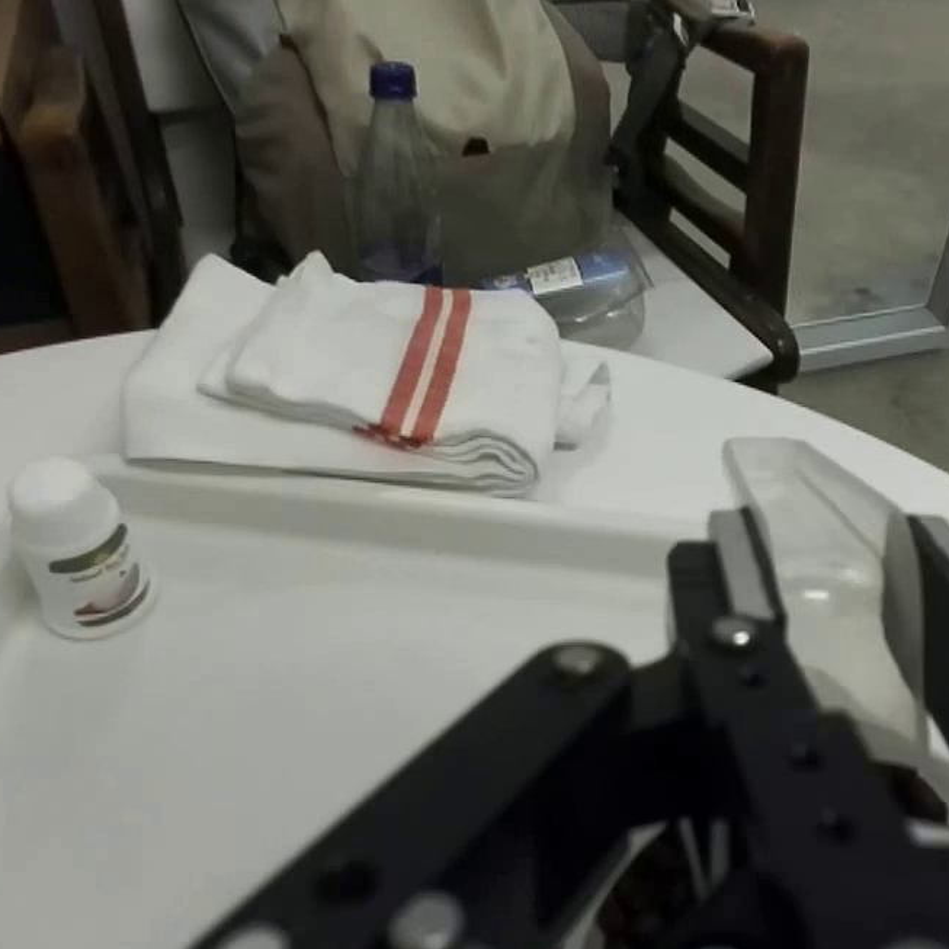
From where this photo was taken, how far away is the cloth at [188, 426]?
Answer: Around 0.475 m
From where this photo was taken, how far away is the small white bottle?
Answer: Around 0.420 m
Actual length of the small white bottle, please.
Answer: Around 0.078 m
